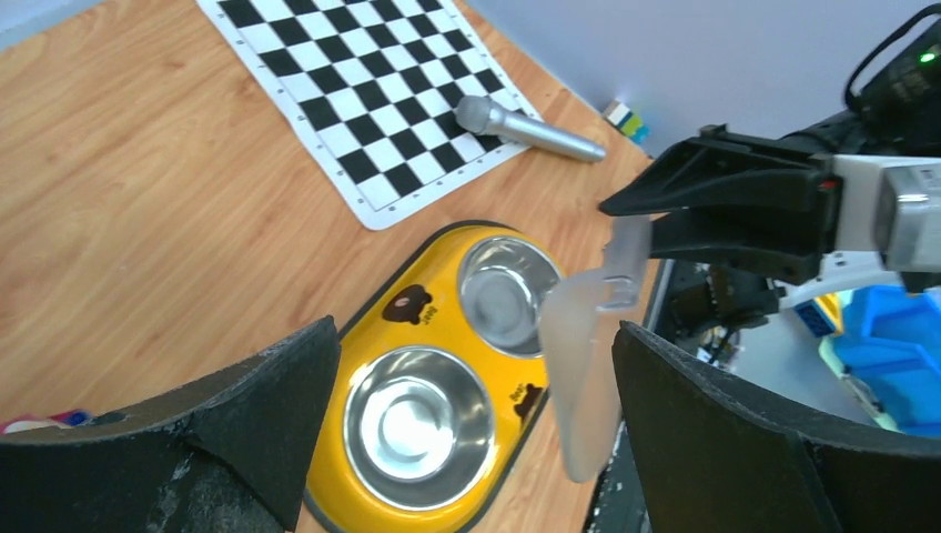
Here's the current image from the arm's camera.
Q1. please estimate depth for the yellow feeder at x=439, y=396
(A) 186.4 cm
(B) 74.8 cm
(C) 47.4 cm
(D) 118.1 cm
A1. C

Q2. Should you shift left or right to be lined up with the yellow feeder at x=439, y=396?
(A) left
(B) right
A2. A

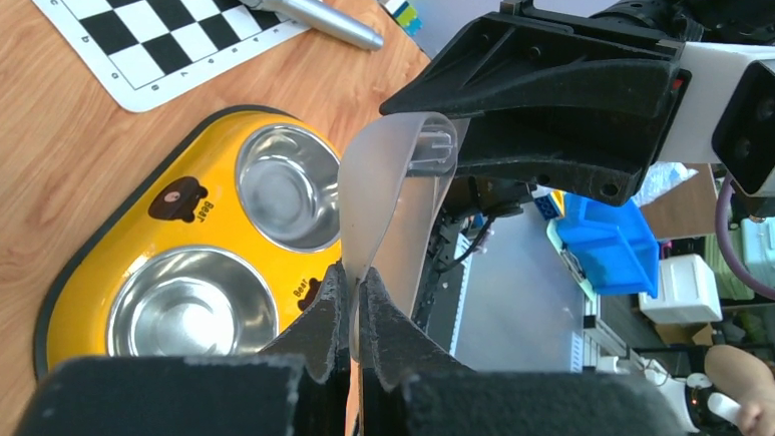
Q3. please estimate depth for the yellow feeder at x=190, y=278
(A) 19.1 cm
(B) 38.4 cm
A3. B

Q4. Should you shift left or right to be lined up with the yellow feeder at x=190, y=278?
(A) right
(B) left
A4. B

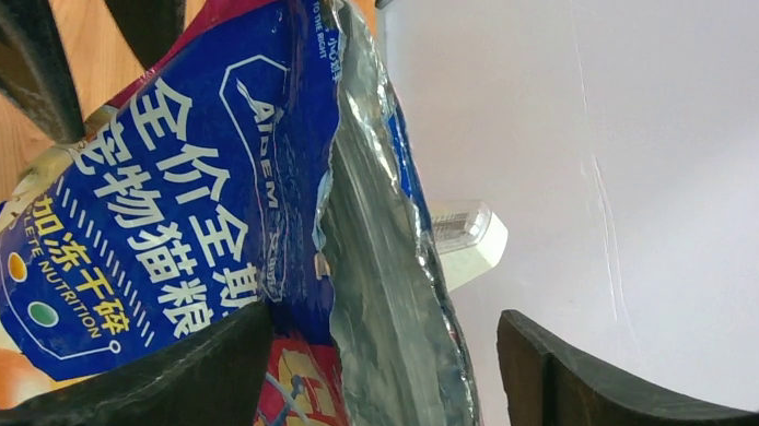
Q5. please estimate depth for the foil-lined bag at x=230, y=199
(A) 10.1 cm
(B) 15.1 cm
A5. B

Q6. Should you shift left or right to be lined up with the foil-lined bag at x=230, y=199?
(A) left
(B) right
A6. A

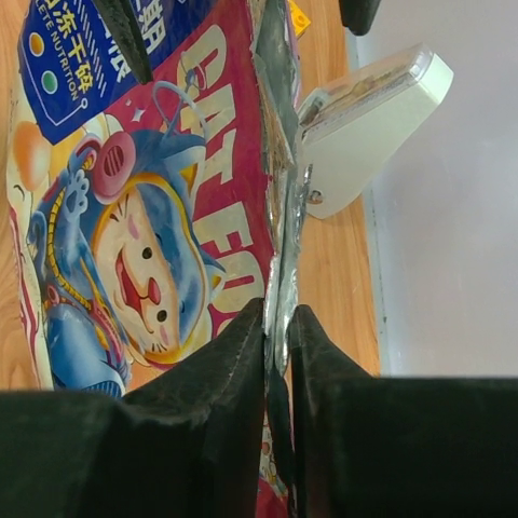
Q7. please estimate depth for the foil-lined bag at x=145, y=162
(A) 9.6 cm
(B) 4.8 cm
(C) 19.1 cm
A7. C

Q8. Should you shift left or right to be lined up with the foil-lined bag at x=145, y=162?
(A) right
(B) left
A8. B

